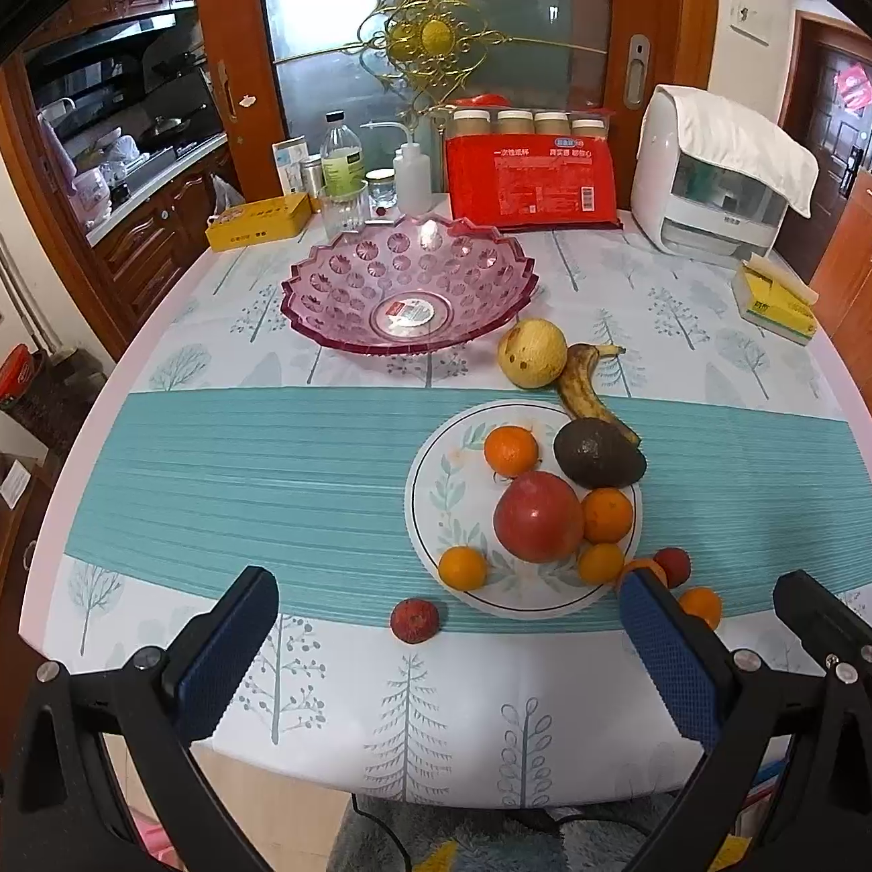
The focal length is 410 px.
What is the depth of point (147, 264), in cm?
115.5
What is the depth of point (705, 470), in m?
0.348
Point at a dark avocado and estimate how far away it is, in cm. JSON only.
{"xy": [598, 453], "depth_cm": 31.5}
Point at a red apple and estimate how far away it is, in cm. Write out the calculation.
Position in the image: (538, 515)
Endpoints: (538, 471), (538, 563)
Size in pixels = 563 − 471 = 92 px
Actual size ≈ 6.6 cm
Distance = focal length × actual size / size in pixels = 410 × 6.6 / 92 = 29.4 cm
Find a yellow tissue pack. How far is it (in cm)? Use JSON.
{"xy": [776, 302], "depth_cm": 42.8}
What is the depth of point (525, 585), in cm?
30.2
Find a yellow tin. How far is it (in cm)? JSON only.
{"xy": [259, 222], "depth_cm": 58.1}
